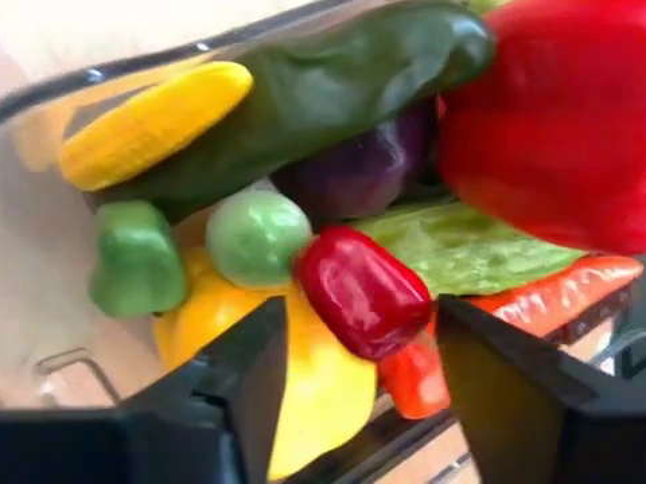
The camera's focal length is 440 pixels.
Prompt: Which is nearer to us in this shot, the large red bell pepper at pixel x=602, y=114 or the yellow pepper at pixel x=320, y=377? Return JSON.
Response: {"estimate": "large red bell pepper"}

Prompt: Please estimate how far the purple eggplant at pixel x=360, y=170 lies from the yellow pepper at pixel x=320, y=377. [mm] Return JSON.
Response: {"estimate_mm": 67}

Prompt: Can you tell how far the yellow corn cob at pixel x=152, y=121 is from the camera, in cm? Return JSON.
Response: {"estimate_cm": 10.8}

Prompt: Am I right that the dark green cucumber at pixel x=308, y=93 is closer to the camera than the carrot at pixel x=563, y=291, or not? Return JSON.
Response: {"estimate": true}

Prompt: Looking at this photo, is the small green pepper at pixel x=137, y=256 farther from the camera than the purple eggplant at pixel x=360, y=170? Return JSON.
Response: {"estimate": false}

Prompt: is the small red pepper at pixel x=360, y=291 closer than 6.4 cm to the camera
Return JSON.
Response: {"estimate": false}

